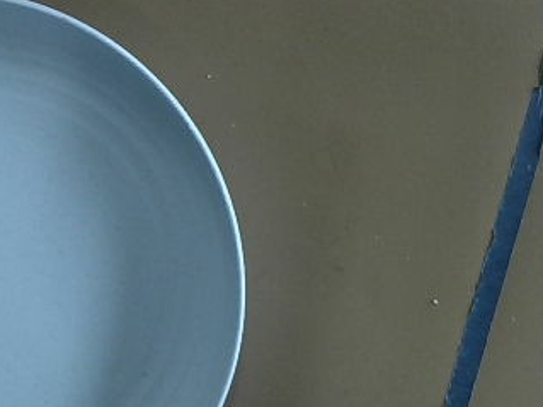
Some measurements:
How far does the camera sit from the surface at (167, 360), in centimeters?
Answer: Approx. 33.1 cm
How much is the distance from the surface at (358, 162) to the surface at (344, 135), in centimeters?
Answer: Approx. 1.2 cm
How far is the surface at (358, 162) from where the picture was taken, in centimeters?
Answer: Approx. 32.0 cm
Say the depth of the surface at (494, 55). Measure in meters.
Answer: Approx. 0.307 m
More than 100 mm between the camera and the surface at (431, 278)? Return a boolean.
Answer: True
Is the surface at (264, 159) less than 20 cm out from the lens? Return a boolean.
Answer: False
